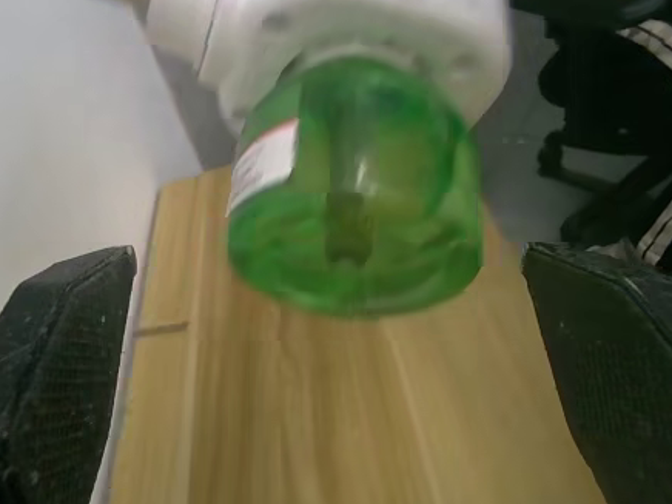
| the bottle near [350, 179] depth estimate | 0.095 m. |
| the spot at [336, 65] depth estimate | 0.107 m. |
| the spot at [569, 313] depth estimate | 0.092 m. |
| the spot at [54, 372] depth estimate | 0.067 m. |
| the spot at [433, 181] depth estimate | 0.100 m. |
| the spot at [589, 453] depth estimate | 0.087 m. |
